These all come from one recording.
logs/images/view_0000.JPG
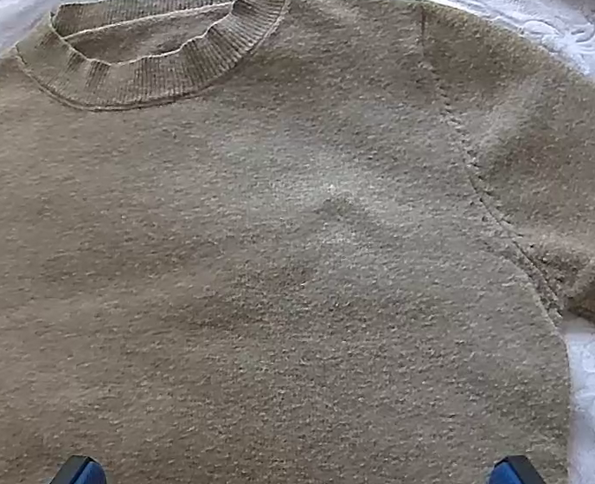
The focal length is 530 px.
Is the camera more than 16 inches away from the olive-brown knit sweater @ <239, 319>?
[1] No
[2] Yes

[1] No

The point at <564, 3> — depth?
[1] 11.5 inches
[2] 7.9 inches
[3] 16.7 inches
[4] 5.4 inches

[1] 11.5 inches

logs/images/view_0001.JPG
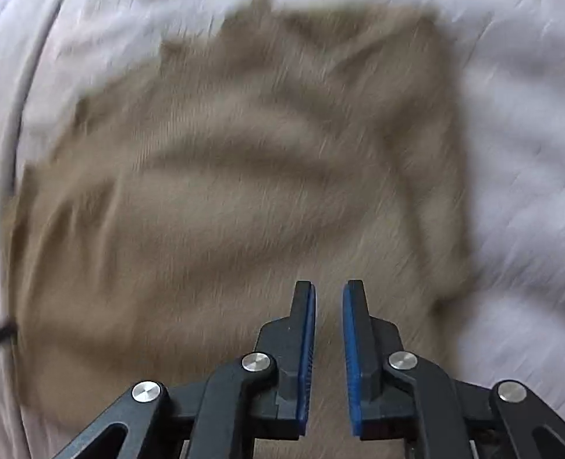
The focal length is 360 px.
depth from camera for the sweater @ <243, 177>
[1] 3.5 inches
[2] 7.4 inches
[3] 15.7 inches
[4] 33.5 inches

[2] 7.4 inches

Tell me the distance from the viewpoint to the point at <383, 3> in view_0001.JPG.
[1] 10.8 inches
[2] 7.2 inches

[2] 7.2 inches

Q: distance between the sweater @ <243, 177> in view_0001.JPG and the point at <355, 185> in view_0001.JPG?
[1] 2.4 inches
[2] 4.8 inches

[1] 2.4 inches

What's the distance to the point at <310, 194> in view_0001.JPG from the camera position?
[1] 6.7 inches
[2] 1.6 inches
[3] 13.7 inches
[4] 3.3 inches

[1] 6.7 inches

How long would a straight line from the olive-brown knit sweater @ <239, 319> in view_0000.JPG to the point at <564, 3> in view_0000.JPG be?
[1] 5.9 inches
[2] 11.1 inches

[2] 11.1 inches

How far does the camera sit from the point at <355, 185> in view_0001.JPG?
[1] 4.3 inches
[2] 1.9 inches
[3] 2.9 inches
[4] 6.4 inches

[4] 6.4 inches

